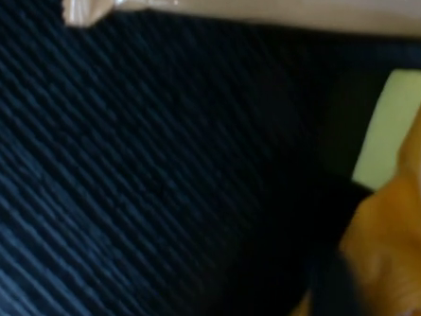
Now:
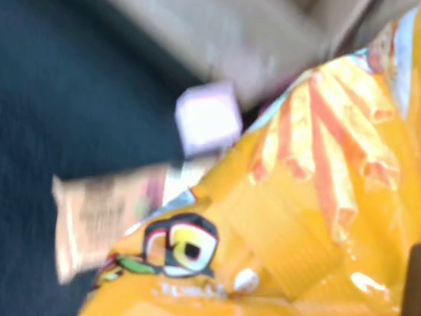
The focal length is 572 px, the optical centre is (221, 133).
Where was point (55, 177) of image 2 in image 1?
out of view
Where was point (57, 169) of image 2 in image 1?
out of view
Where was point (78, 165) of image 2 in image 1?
out of view
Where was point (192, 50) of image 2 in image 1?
out of view
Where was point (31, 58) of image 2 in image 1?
out of view
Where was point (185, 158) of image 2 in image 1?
out of view
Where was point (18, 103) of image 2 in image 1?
out of view
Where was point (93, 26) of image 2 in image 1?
out of view
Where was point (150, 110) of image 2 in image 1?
out of view
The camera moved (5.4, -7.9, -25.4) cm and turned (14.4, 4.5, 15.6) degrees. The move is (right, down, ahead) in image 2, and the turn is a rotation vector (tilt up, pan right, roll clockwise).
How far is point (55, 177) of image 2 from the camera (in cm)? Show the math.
Same point in image 1: out of view, so can't triangulate
Depth by eye ≈ 41.6 cm
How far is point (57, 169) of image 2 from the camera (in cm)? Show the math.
Same point in image 1: out of view, so can't triangulate
Depth by eye ≈ 41.8 cm
